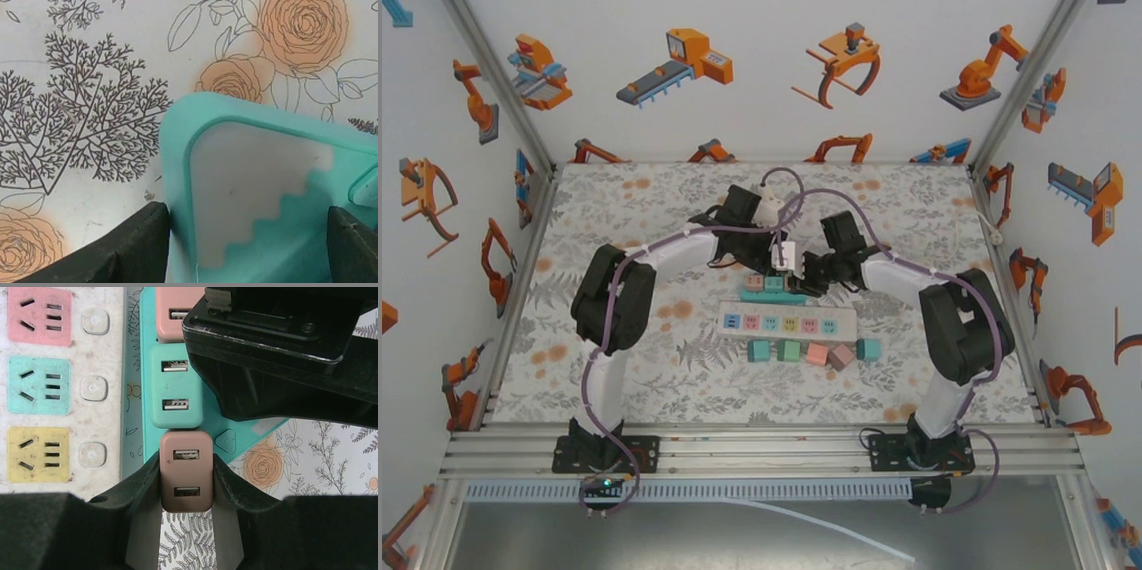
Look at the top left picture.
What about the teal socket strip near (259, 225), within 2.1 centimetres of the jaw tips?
Yep.
